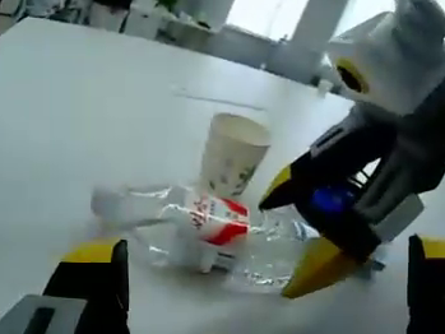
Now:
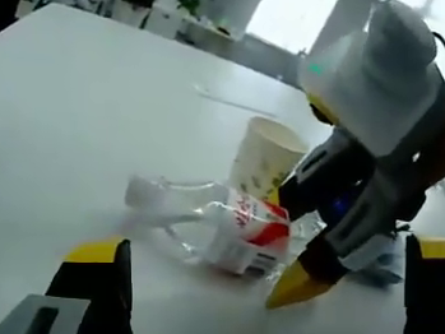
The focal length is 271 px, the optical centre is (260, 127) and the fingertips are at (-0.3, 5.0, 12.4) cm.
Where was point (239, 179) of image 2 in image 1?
[207, 176]
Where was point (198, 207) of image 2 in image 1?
[157, 210]
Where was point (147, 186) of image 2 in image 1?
[108, 195]
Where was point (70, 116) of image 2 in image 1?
[47, 131]
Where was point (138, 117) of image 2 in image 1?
[112, 125]
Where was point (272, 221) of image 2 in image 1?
[230, 219]
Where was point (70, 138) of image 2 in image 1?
[46, 152]
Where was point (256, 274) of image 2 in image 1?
[222, 272]
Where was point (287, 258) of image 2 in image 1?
[249, 253]
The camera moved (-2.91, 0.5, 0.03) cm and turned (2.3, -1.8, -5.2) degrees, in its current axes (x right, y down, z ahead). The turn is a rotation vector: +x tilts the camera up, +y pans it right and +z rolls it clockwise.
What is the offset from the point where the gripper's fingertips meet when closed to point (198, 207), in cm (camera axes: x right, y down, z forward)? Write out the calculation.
Match in image 1: (157, 210)
Lens distortion: too large to triangulate
Estimated depth ≈ 17.1 cm
Right of the camera ≈ -4.1 cm
Down from the camera ≈ 5.3 cm
Offset = (right, down, depth) - fingertips = (-4.1, 5.3, 17.1) - (-0.3, 5.0, 12.4) = (-3.8, 0.3, 4.7) cm
Would the fingertips close on that exact spot? no
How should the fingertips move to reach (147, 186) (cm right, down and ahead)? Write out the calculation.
Match in image 1: (108, 195)
Lens distortion: too large to triangulate
Estimated depth ≈ 16.8 cm
Right of the camera ≈ -7.6 cm
Down from the camera ≈ 4.0 cm
Offset = (right, down, depth) - fingertips = (-7.6, 4.0, 16.8) - (-0.3, 5.0, 12.4) = (-7.3, -1.0, 4.4) cm
Would the fingertips close on that exact spot? no
